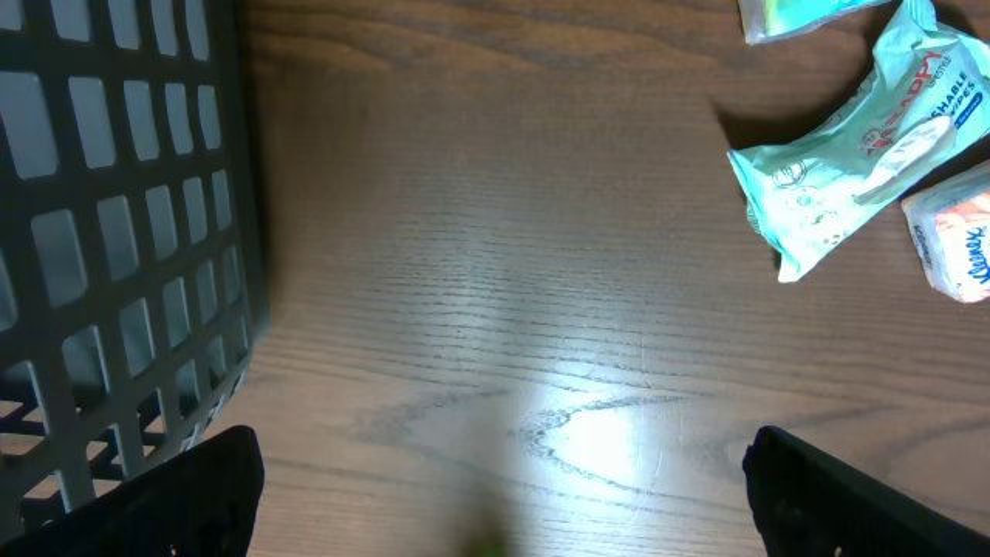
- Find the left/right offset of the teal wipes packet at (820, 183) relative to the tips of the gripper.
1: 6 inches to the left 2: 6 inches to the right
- 2
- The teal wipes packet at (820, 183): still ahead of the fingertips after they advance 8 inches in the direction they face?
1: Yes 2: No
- 2
